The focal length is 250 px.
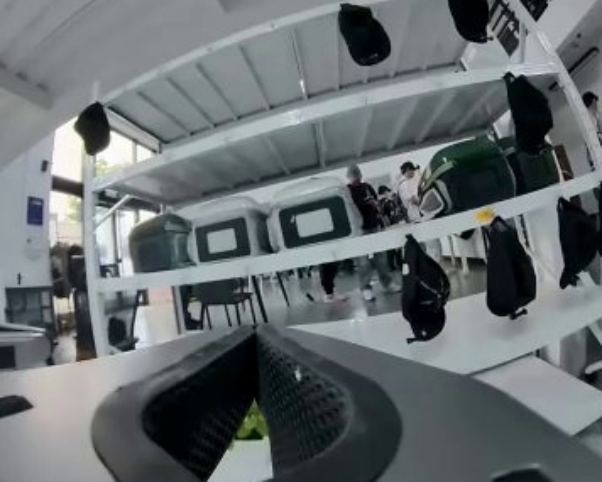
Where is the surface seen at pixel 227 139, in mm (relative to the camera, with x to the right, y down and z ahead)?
(-234, -329, 758)

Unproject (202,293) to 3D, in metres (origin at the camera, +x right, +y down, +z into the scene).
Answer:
(-0.873, 0.491, 2.183)

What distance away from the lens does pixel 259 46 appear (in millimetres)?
848

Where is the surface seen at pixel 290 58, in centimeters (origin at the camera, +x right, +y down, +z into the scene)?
(-2.3, -81.3, 97.2)

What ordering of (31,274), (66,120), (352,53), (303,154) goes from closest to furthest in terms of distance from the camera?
(352,53), (303,154), (66,120), (31,274)

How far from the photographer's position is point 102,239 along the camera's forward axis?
14.643 ft

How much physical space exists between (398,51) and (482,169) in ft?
2.41

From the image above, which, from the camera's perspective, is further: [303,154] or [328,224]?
[303,154]

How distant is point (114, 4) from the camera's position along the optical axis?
3.361 ft

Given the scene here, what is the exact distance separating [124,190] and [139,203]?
5.90 m

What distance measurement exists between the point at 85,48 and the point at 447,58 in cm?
266.0

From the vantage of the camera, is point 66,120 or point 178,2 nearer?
point 178,2

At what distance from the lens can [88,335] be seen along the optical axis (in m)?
1.27

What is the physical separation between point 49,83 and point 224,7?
1.86m

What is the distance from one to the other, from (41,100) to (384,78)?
298.8cm

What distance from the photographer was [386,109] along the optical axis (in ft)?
2.69

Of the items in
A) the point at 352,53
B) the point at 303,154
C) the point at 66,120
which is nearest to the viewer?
the point at 352,53

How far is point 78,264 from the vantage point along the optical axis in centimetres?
312.9

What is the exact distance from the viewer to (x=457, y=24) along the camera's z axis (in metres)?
0.66

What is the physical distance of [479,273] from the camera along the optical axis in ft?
10.61

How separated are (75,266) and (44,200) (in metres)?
1.24

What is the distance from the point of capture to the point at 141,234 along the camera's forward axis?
979mm
